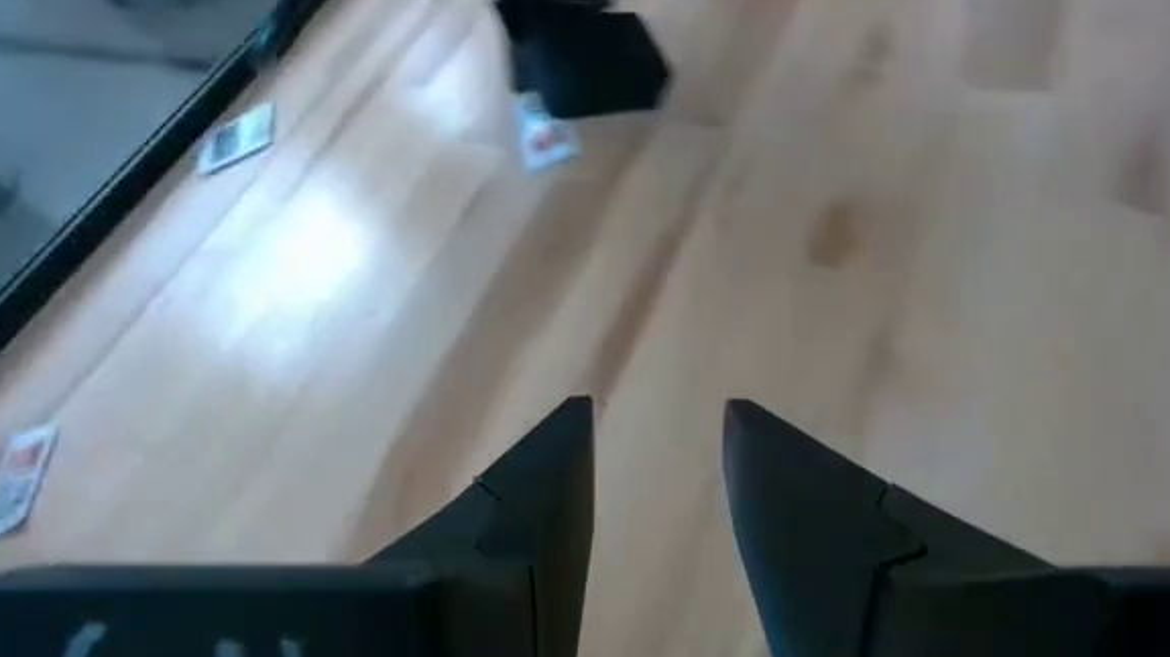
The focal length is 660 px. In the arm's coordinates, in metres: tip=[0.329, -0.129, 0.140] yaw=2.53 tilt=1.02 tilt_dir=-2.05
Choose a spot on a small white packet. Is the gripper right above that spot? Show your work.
Small white packet: at (29, 446)
Where the gripper would land: (727, 628)
Error right in the image ≈ -0.374 m
Error up in the image ≈ 0.113 m
Image right, in the arm's axes = (cos(yaw), sin(yaw)) = (cos(2.53), sin(2.53)) = (-0.819, 0.574)
Image up, in the arm's axes = (-sin(yaw), cos(yaw)) = (-0.574, -0.819)
Move = error right × image right + error up × image up = -0.374 × (-0.819, 0.574) + 0.113 × (-0.574, -0.819) = (0.241, -0.307) m
New position = tip + move = (0.329, -0.129) + (0.241, -0.307) = (0.570, -0.436) m
Length of the move = √(0.241² + (-0.307)²) = 0.390 m
Lined up (within 0.02 m)? 0.390 ≥ 0.02, so no
